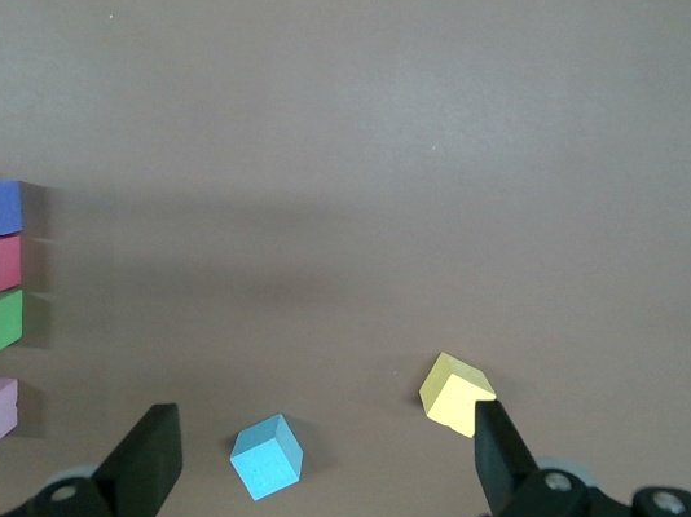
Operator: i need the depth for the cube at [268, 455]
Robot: The estimated depth of the cube at [268, 455] from the camera is 565 millimetres.
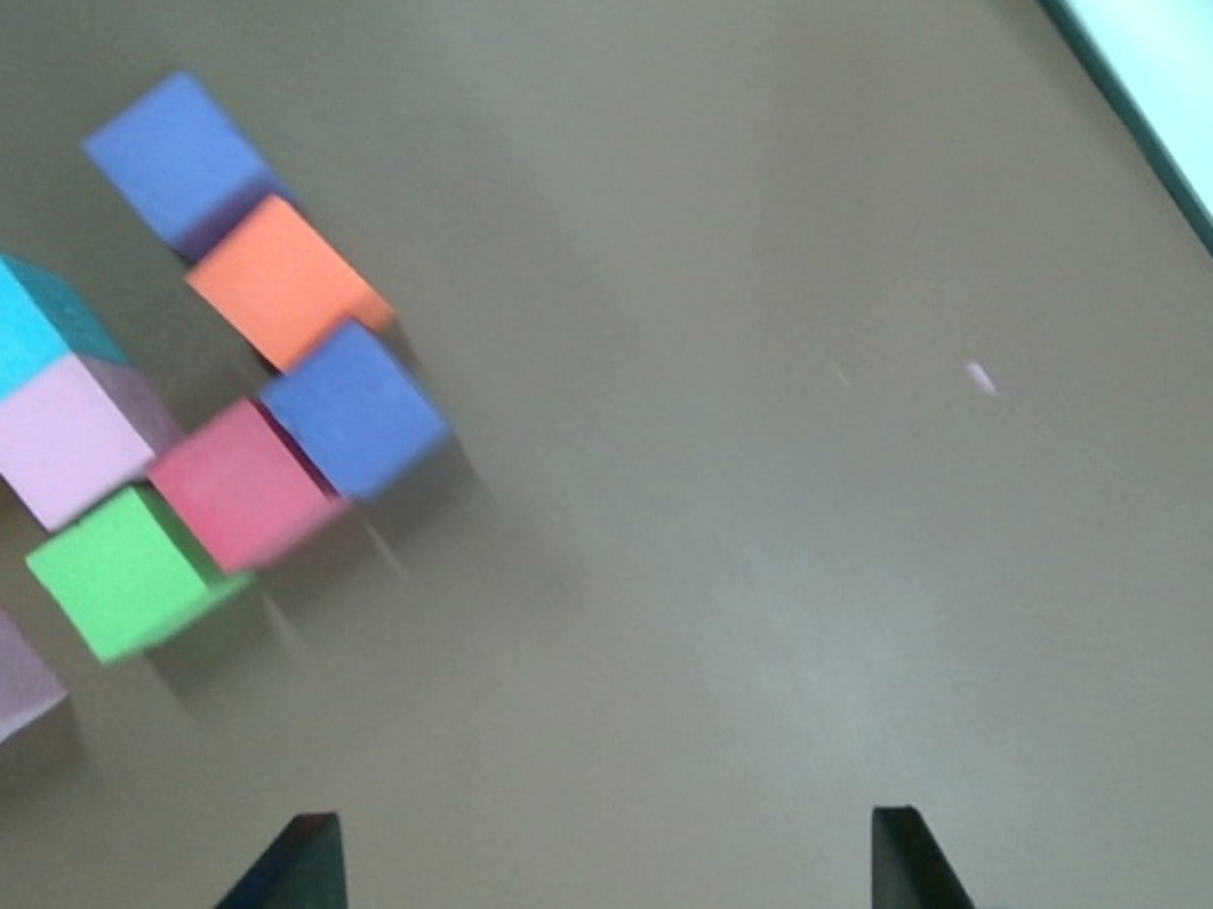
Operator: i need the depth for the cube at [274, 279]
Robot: The estimated depth of the cube at [274, 279] from the camera is 429 millimetres.
